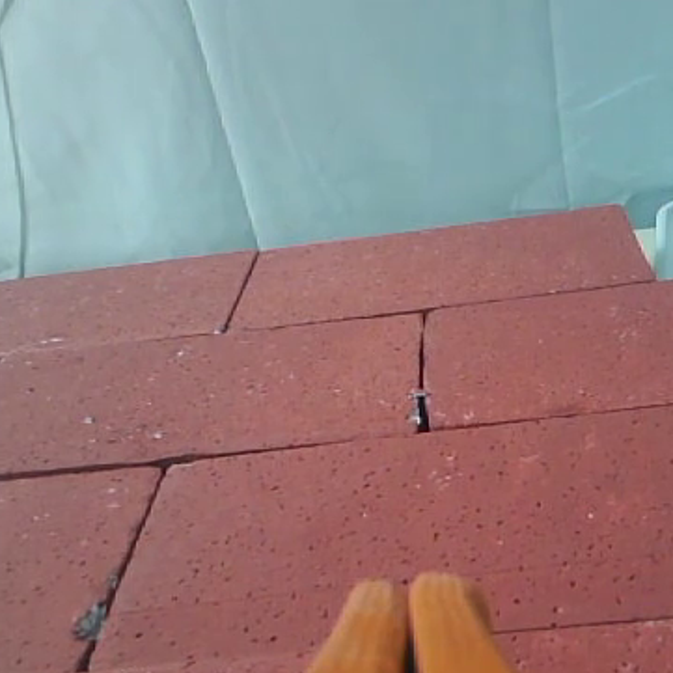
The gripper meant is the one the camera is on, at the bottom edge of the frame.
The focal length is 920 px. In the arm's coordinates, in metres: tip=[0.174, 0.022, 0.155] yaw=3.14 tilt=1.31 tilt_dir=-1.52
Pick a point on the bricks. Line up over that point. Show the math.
Bricks: at (455, 508)
Going straight down, the gripper lands: below the picture
Offset right in the picture: about -0.008 m
Offset up in the picture: about 0.185 m
Picture right, in the arm's axes = (cos(yaw), sin(yaw)) = (cos(3.14), sin(3.14)) = (-1.000, 0.002)
Picture up, in the arm's axes = (-sin(yaw), cos(yaw)) = (-0.002, -1.000)
Move = offset right * picture right + offset up * picture up = -0.008 * (-1.000, 0.002) + 0.185 * (-0.002, -1.000) = (0.008, -0.185) m
Goal = tip + move = (0.174, 0.022) + (0.008, -0.185) = (0.182, -0.163) m
Length of the move = sqrt(0.008^2 + (-0.185)^2) = 0.185 m
Already lined up (within 0.02 m)? 0.185 >= 0.02, so no
